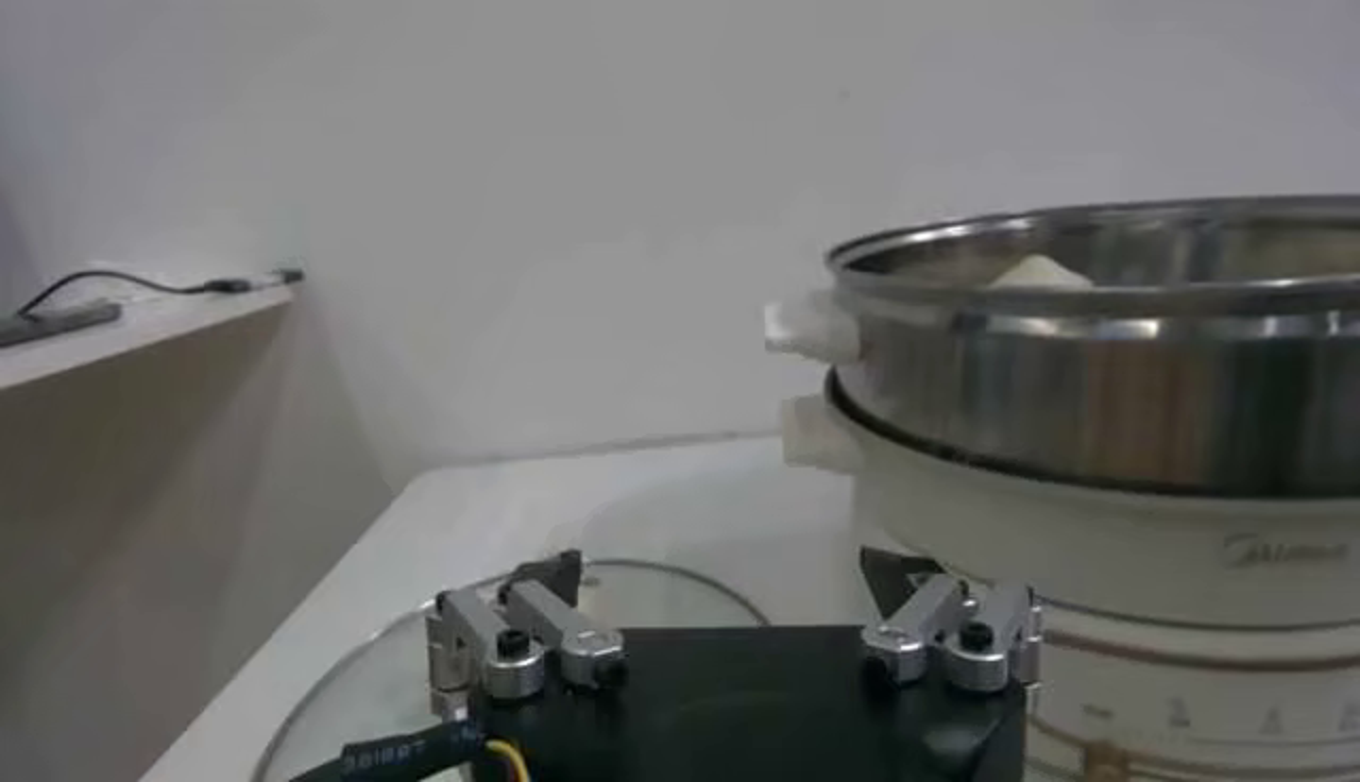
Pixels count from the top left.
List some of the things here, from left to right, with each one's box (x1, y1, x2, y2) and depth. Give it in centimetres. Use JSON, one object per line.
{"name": "black power strip", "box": [0, 300, 123, 346], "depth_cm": 49.2}
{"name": "glass lid", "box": [253, 557, 767, 782], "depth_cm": 41.6}
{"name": "metal steamer pot", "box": [767, 198, 1360, 497], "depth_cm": 22.5}
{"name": "white electric cooker", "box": [784, 395, 1360, 780], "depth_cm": 26.4}

